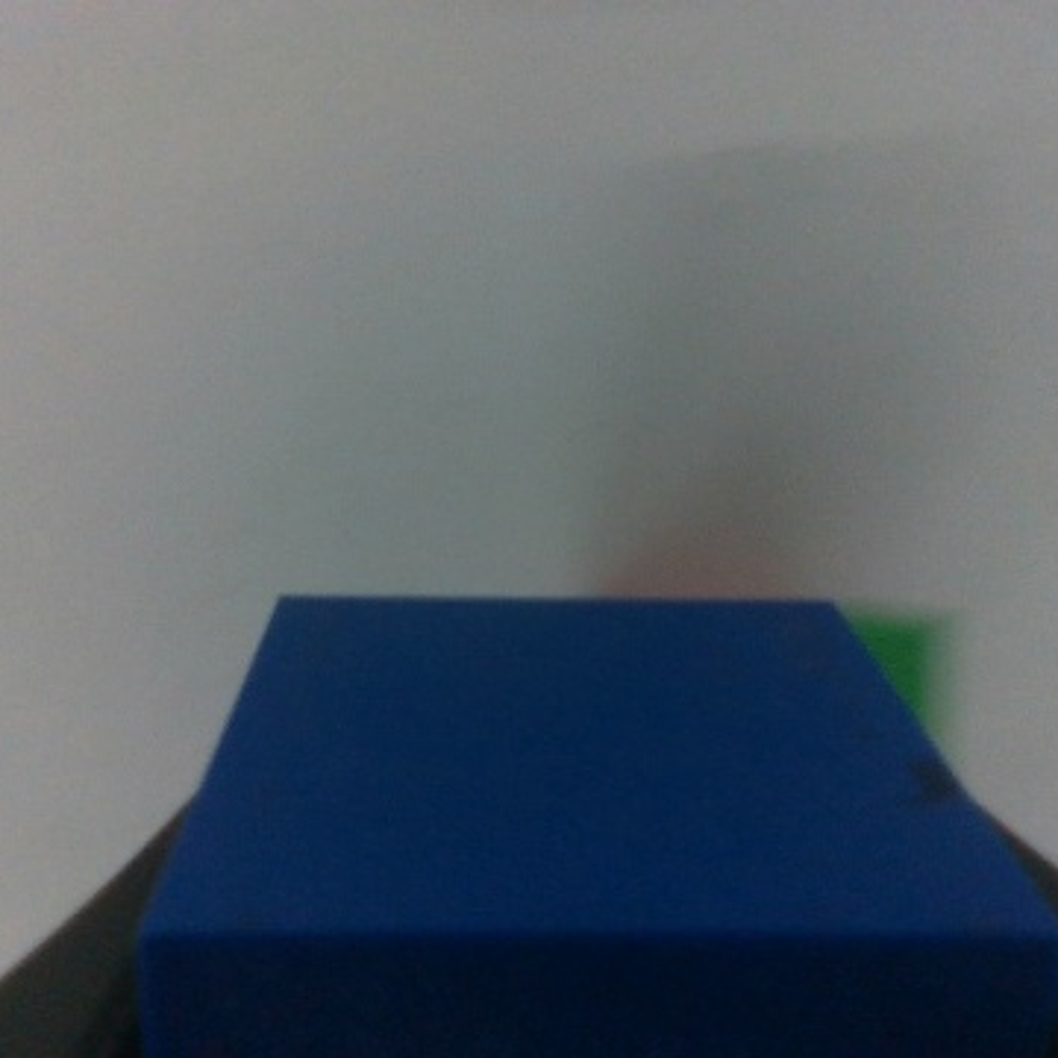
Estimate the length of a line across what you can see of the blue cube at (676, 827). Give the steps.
True size ≈ 6.2 cm
Opposite edges: (183, 827), (991, 827)
Apparent size = 991 − 183 = 808 px
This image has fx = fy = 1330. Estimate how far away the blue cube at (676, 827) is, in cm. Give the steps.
Depth = focal length × true size / apparent size = 1330 × 6.2 / 808 = 10.2 cm
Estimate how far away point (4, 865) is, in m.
0.30
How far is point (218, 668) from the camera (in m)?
0.30
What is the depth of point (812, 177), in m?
0.30
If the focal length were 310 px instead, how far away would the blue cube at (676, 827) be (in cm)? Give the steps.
Depth = focal length × true size / apparent size = 310 × 6.2 / 808 = 2.4 cm
